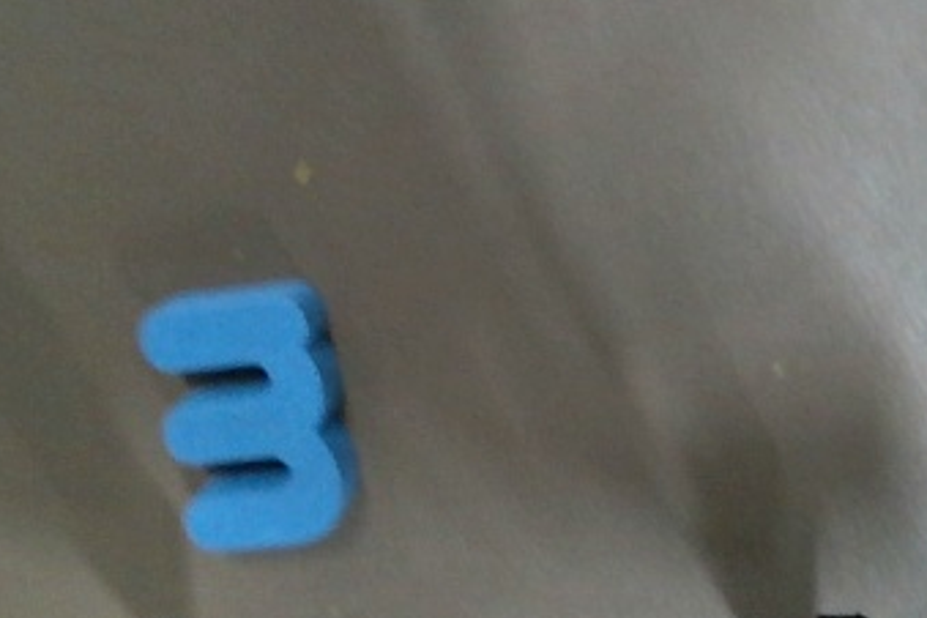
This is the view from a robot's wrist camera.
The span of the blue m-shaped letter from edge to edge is 2.5 cm.
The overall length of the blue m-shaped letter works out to 3.8 cm.
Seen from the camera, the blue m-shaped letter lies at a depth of 14.6 cm.
